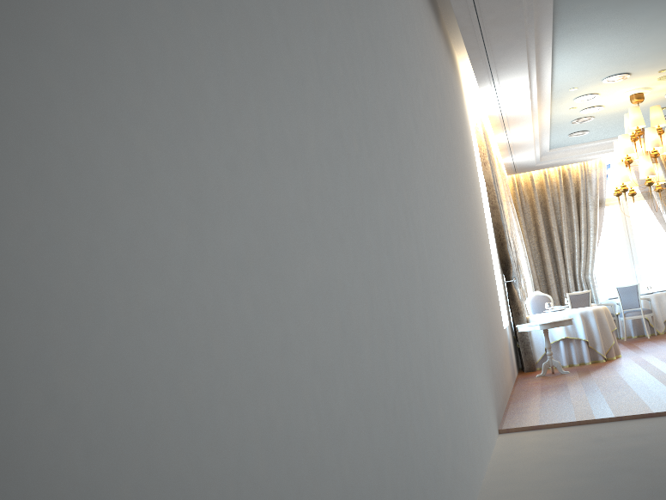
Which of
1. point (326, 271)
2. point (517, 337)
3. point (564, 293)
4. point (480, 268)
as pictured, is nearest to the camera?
point (326, 271)

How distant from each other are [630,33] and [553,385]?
4.65 m

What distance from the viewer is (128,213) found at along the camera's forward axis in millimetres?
1244

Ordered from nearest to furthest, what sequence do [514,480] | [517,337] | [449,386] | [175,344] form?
[175,344] < [449,386] < [514,480] < [517,337]

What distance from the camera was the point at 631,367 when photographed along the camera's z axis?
408 inches

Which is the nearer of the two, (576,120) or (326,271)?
(326,271)

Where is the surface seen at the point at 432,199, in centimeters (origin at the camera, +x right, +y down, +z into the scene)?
(68, -34, 512)

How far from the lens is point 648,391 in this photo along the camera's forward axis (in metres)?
7.93

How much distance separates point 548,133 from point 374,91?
476 inches

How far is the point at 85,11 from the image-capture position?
1.21 metres

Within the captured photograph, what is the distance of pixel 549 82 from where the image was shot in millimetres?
11232

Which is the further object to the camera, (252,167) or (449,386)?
(449,386)

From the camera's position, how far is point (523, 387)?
9.96 meters

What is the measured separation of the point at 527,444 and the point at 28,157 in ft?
19.3

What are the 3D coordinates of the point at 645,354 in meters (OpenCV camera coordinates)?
(4.91, 1.64, 11.82)

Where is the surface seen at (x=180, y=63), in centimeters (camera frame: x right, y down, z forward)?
(-31, -38, 153)

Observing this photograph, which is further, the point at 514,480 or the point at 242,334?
the point at 514,480

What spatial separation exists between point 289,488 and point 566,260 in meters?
16.7

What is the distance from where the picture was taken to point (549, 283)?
17.6 m

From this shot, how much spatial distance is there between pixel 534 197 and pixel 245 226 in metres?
16.9

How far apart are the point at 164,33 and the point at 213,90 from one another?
22 cm

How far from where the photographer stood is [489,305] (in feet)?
27.9

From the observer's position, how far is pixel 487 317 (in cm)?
788
